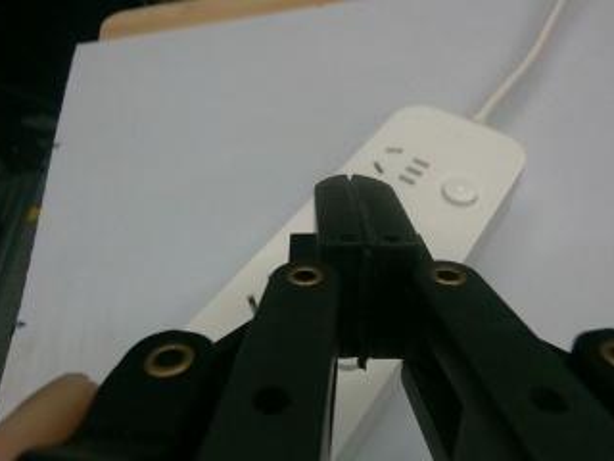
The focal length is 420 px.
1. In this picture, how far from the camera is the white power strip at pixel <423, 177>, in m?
0.182 m.
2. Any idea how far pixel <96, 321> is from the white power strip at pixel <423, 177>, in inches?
6.3 in.
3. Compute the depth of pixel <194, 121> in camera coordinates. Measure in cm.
27.4 cm.
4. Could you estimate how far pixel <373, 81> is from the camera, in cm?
28.7 cm.
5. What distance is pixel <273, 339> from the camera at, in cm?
6.3 cm.
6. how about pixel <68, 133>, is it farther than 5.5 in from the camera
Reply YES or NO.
YES.
